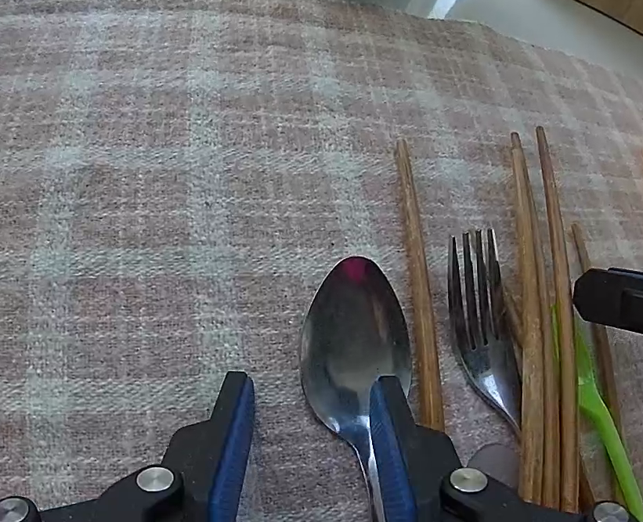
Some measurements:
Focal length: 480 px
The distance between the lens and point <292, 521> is 0.114 metres.
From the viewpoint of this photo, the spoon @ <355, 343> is 0.131 metres away.
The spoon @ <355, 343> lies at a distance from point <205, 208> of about 0.062 metres.
